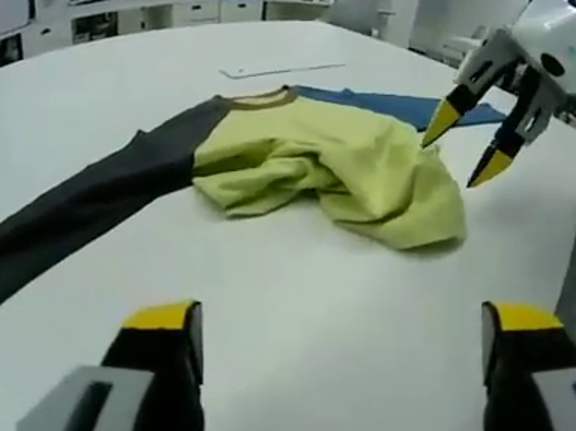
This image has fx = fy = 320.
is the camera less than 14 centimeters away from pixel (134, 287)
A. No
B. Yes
A.
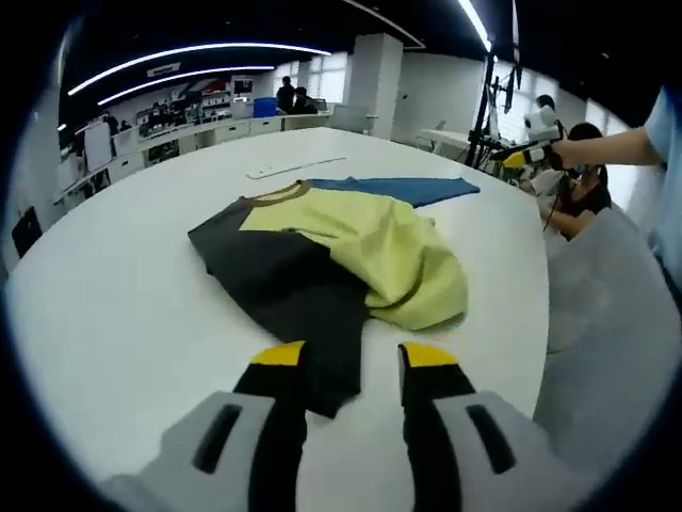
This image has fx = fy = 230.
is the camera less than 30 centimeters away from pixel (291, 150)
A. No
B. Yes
A.
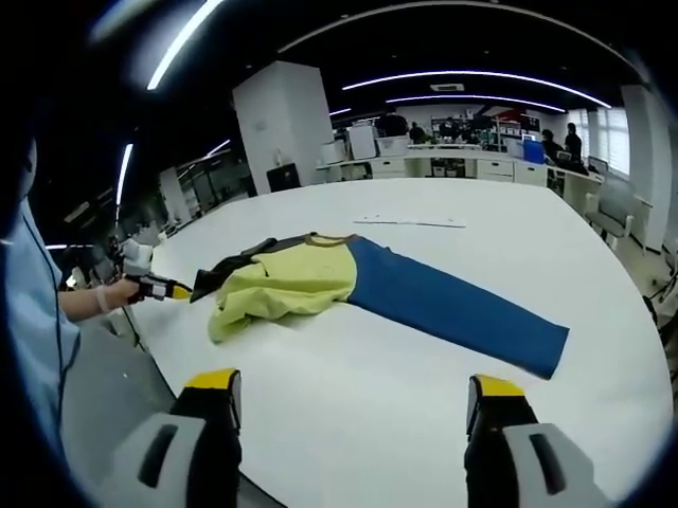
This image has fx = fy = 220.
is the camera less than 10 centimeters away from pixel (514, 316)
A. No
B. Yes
A.
